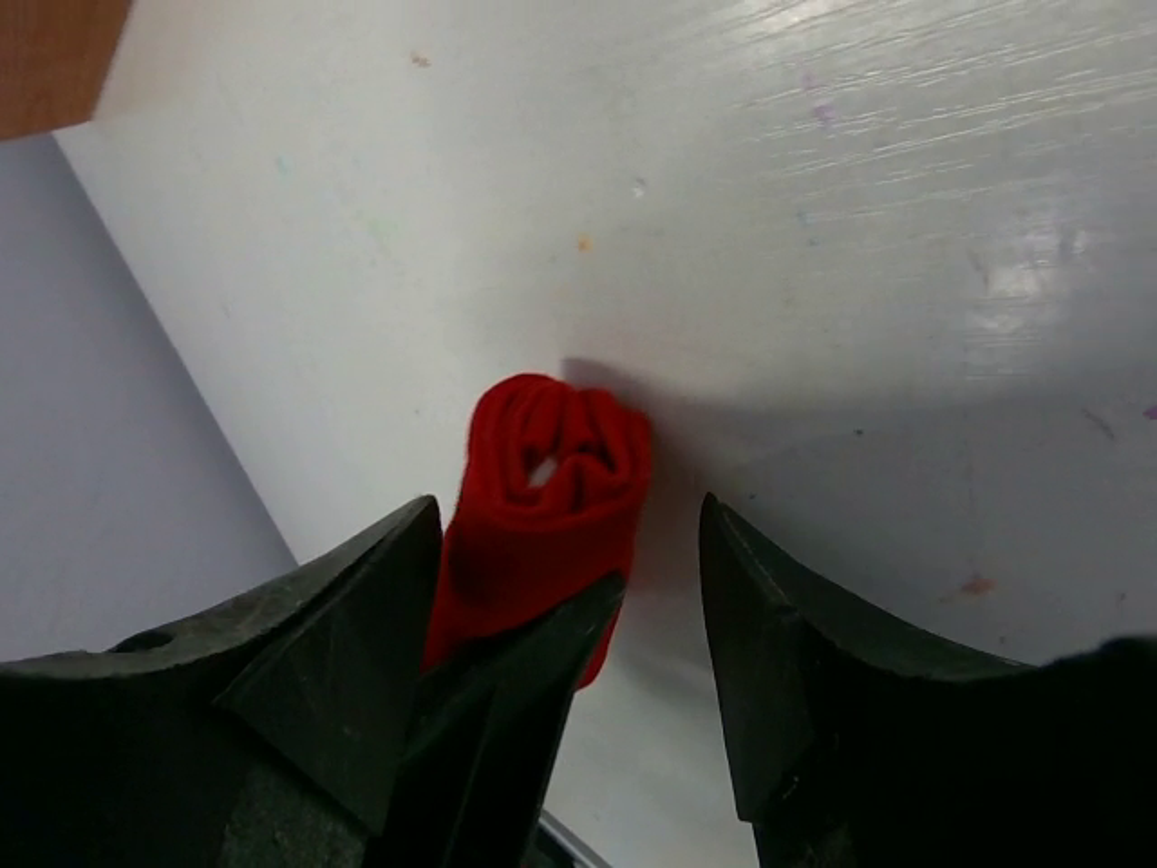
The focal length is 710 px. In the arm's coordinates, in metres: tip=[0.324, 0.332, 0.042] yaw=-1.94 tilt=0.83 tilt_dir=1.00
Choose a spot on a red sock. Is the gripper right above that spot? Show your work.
Red sock: pixel (532, 541)
Going straight down, the gripper lands at: (650, 462)
Gap right in the picture ≈ 0.001 m
Gap up in the picture ≈ 0.001 m
Picture right, in the arm's axes = (cos(yaw), sin(yaw)) = (cos(-1.94), sin(-1.94)) = (-0.361, -0.933)
Picture up, in the arm's axes = (-sin(yaw), cos(yaw)) = (0.933, -0.361)
Move = gap right × picture right + gap up × picture up = 0.001 × (-0.361, -0.933) + 0.001 × (0.933, -0.361) = (0.001, -0.001) m
New position = tip + move = (0.324, 0.332) + (0.001, -0.001) = (0.325, 0.331) m
Length of the move = √(0.001² + (-0.001)²) = 0.001 m
Lined up (within 0.02 m)? 0.001 < 0.02, so yes
